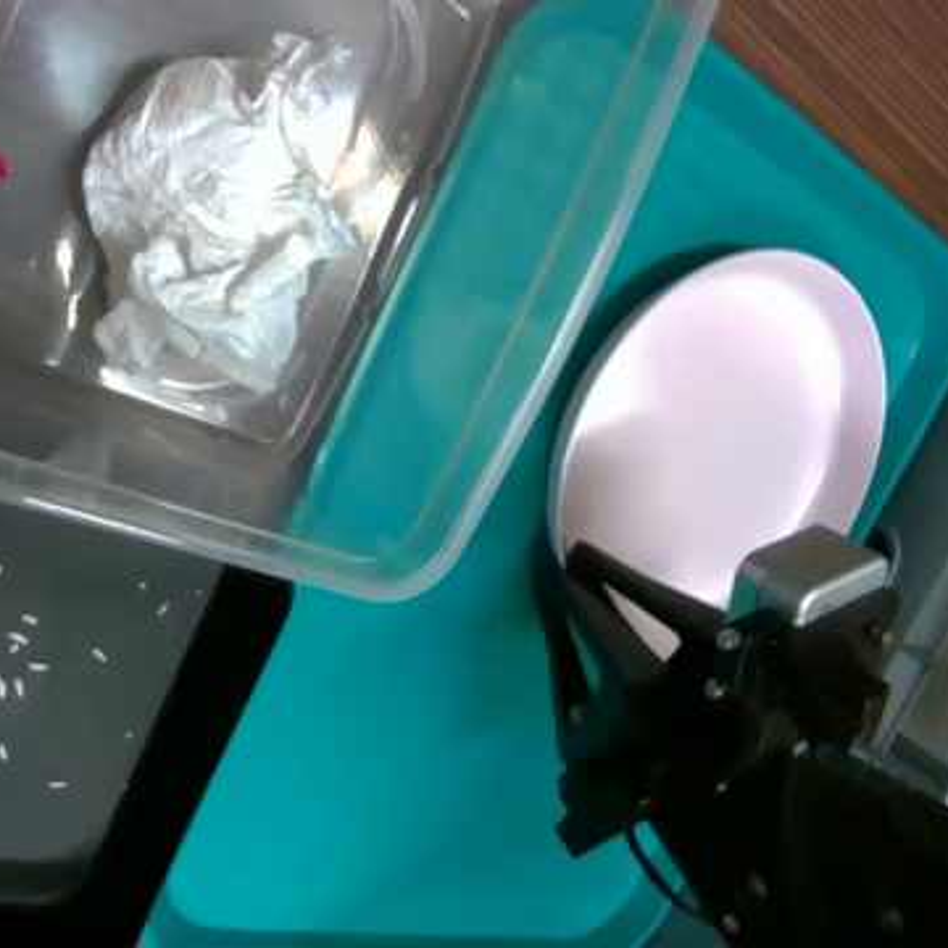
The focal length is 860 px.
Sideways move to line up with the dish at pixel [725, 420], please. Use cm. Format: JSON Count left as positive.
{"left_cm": -15.6}
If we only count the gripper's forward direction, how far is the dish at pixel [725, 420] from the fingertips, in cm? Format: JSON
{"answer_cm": 28.7}
